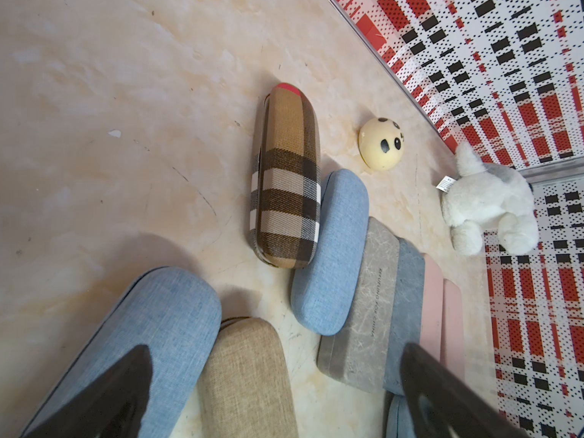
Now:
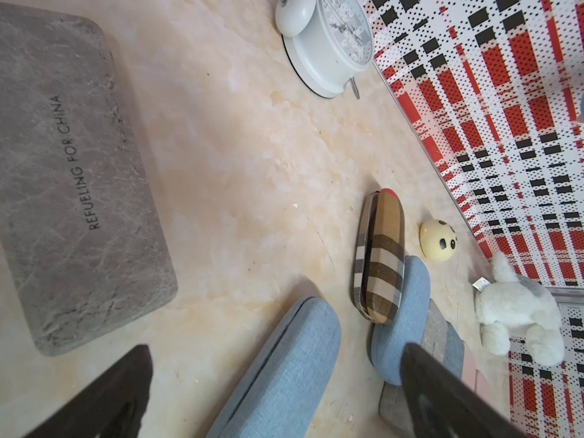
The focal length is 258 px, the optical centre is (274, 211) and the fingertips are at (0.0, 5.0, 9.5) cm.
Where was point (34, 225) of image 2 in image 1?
out of view
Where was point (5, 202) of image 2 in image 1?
out of view
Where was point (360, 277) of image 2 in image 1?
[255, 215]
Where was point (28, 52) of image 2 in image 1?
out of view
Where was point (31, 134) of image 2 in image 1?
out of view
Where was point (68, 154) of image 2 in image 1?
out of view
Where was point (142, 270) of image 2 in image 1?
out of view
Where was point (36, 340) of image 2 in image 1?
out of view
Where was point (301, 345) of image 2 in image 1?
[113, 351]
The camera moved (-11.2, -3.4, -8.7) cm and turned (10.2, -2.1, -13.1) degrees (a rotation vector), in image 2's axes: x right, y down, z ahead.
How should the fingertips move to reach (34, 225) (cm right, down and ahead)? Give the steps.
Same point in image 1: out of view, so can't triangulate
Depth: about 11.8 cm
Right of the camera = (x - centre x) * depth / focal length = (34 - 274) * 11.8 / 258 = -11.0 cm
Down from the camera = (y - centre y) * depth / focal length = (225 - 211) * 11.8 / 258 = 0.6 cm
Offset = (right, down, depth) - fingertips = (-11.0, 0.6, 11.8) - (0.0, 5.0, 9.5) = (-11.0, -4.4, 2.3) cm
Between the fingers? no
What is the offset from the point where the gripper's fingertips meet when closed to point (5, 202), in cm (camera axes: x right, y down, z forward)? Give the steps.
Same point in image 1: out of view, so can't triangulate
Depth: about 11.3 cm
Right of the camera = (x - centre x) * depth / focal length = (5 - 274) * 11.3 / 258 = -11.8 cm
Down from the camera = (y - centre y) * depth / focal length = (202 - 211) * 11.3 / 258 = -0.4 cm
Offset = (right, down, depth) - fingertips = (-11.8, -0.4, 11.3) - (0.0, 5.0, 9.5) = (-11.8, -5.4, 1.8) cm
Between the fingers? no
